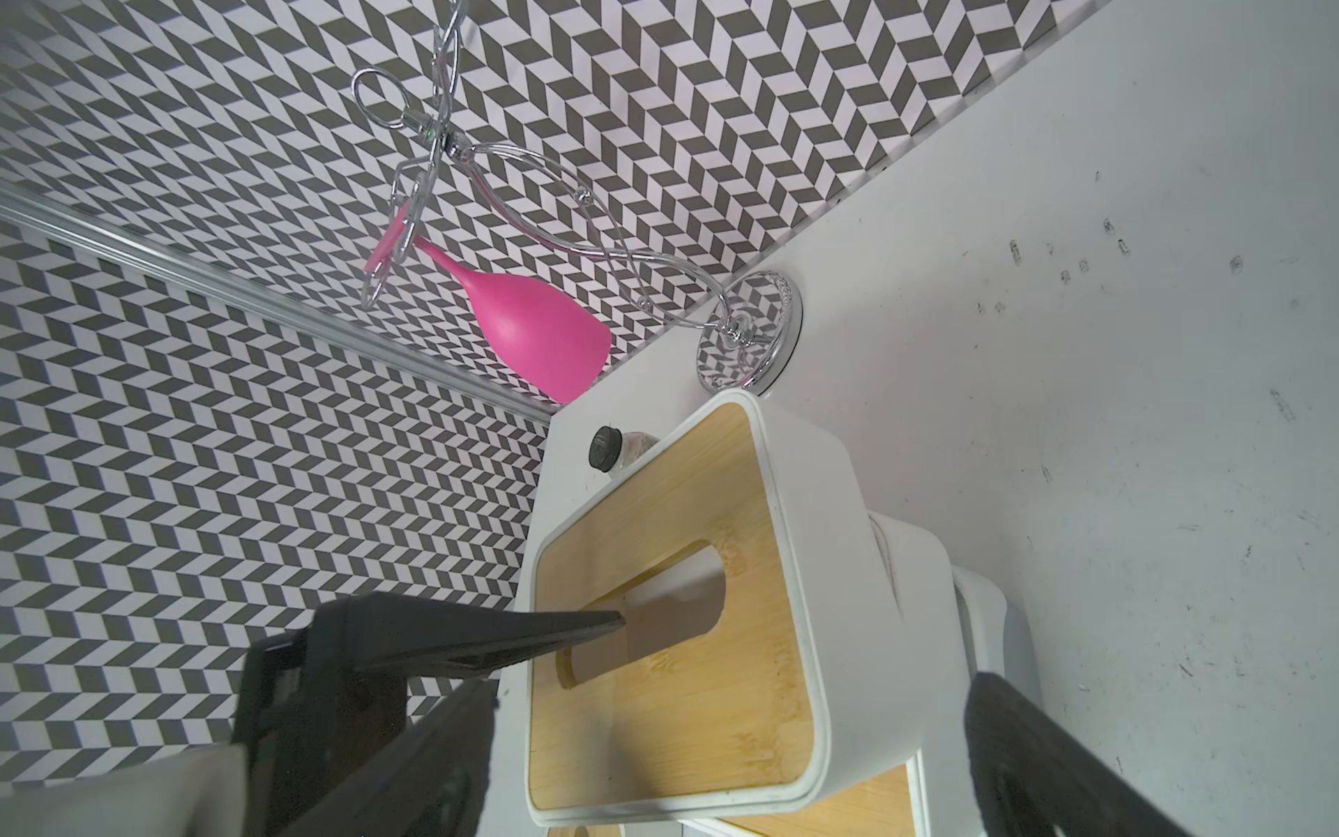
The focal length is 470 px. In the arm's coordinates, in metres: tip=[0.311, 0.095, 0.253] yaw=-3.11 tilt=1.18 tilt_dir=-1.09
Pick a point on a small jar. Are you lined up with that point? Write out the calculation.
Small jar: pixel (616, 448)
Spot straight below the gripper: (869, 711)
Gap right in the picture: about -0.290 m
Gap up in the picture: about 0.221 m
Picture right, in the arm's axes = (cos(yaw), sin(yaw)) = (cos(-3.11), sin(-3.11)) = (-1.000, -0.032)
Picture up, in the arm's axes = (-sin(yaw), cos(yaw)) = (0.032, -1.000)
Move = gap right * picture right + gap up * picture up = -0.290 * (-1.000, -0.032) + 0.221 * (0.032, -1.000) = (0.297, -0.212) m
Target = tip + move = (0.311, 0.095) + (0.297, -0.212) = (0.608, -0.117) m
Distance to move = sqrt(0.297^2 + (-0.212)^2) = 0.365 m
Lined up (within 0.02 m)? 0.365 >= 0.02, so no
